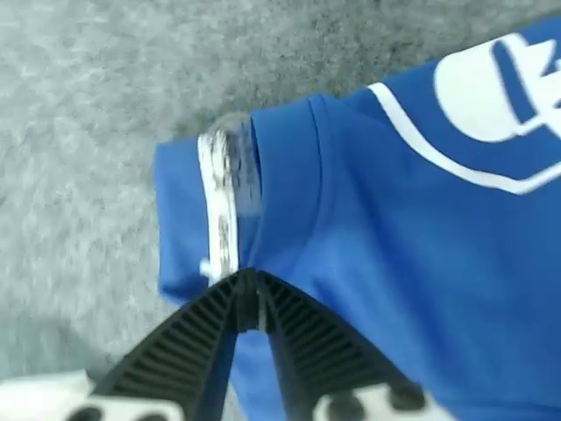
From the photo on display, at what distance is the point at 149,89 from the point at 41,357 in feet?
0.44

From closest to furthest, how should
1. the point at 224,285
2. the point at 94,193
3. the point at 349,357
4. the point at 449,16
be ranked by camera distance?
the point at 349,357 < the point at 224,285 < the point at 449,16 < the point at 94,193

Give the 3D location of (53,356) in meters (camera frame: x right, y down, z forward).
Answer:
(-0.104, 0.067, 0.183)

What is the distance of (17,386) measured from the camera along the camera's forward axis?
18.1cm

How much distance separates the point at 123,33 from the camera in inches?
6.09

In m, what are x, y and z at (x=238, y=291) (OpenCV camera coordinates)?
(-0.012, 0.024, 0.119)

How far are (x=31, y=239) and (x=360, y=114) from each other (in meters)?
0.15

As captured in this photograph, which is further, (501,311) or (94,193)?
(94,193)

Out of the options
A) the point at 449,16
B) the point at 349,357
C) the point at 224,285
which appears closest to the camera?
the point at 349,357

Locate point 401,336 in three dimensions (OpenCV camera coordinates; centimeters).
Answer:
(4.4, 4.5, 14.2)

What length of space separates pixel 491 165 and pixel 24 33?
185 mm

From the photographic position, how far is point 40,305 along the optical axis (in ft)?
0.59

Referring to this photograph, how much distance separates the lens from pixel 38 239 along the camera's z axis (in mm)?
173

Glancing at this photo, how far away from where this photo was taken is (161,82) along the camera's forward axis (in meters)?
0.16

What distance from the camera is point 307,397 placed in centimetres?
8.0

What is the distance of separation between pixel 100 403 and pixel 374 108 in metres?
0.12

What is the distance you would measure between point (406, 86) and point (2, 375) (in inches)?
8.72

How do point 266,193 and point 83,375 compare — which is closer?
point 266,193

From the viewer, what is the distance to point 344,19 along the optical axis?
146 millimetres

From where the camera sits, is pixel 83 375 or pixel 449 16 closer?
pixel 449 16

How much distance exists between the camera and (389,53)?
0.15 m

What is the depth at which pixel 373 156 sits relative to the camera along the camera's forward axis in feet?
0.45

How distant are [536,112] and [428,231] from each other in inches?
2.23
